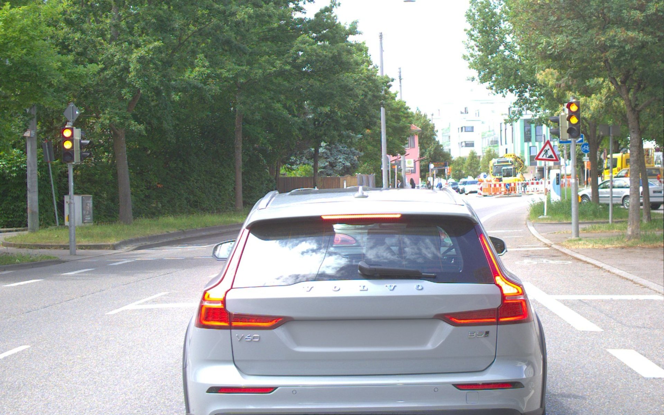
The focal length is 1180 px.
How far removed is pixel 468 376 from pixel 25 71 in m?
20.5

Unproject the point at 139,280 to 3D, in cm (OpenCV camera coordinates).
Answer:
(-339, 137, 2112)

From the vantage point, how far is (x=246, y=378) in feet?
18.0

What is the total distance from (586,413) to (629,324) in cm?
509

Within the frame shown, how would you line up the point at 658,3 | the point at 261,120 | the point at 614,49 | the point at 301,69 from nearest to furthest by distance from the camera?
the point at 658,3, the point at 614,49, the point at 301,69, the point at 261,120

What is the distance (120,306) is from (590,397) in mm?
9003

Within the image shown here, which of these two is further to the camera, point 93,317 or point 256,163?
point 256,163

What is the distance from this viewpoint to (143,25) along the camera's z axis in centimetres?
4167

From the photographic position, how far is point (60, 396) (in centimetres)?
890

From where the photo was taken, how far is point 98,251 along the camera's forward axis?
31256mm

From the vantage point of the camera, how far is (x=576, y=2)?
2347 cm

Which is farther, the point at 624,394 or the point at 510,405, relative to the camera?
the point at 624,394

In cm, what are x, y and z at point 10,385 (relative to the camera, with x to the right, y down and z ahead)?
(-260, 147, 964)

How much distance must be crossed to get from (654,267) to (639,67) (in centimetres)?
550

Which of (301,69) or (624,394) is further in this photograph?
(301,69)

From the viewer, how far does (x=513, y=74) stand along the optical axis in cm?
3906

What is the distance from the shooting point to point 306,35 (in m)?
49.8

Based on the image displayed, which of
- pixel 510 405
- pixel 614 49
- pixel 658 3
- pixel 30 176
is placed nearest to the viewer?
pixel 510 405

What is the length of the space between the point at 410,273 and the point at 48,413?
2929 millimetres

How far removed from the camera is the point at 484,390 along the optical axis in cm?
535

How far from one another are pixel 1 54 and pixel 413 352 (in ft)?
65.4

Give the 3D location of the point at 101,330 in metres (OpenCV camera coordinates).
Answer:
(-2.58, 1.42, 13.34)

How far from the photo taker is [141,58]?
33.7m
